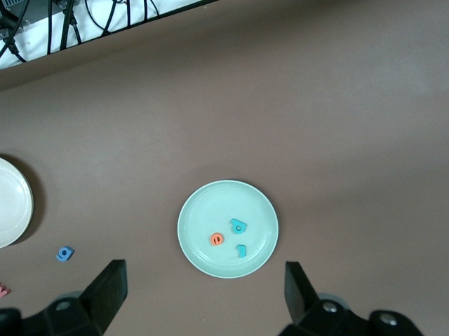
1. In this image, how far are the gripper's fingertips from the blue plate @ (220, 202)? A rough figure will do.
around 15 in
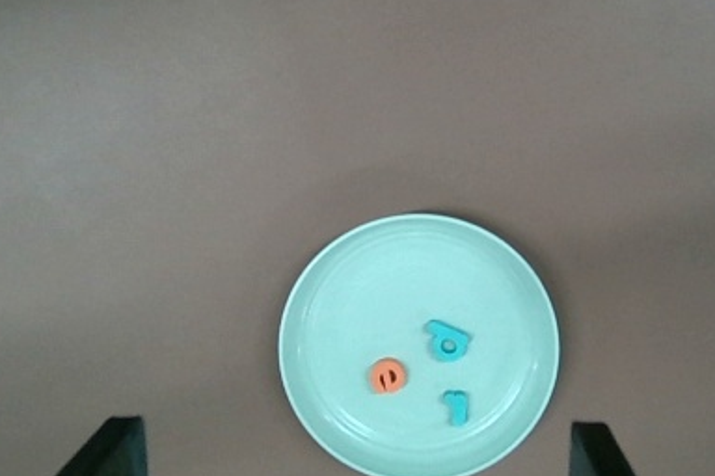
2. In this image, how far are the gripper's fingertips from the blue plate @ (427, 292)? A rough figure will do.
around 14 in
